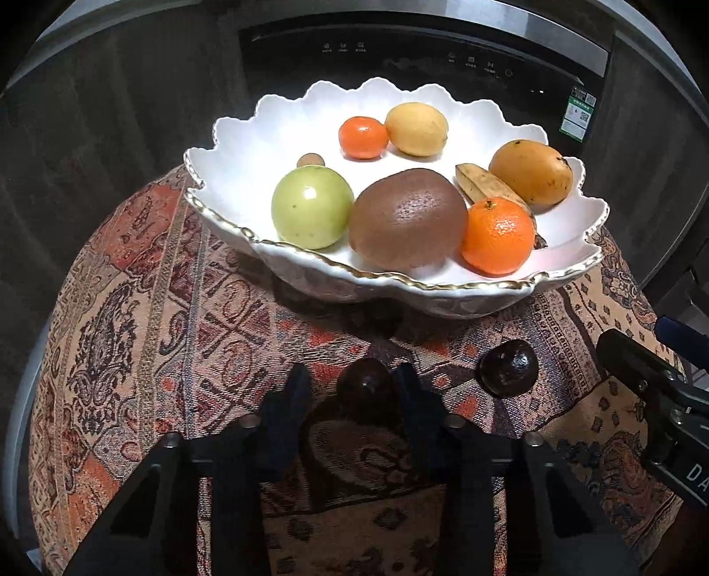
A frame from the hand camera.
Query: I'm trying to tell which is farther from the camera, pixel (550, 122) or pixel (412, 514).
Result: Pixel (550, 122)
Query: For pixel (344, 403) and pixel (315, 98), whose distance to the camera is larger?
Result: Pixel (315, 98)
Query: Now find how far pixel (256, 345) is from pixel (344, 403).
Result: 0.058 m
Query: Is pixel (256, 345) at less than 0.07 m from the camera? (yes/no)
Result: No
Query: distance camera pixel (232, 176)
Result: 0.161 m
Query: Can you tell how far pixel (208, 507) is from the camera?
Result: 0.086 m
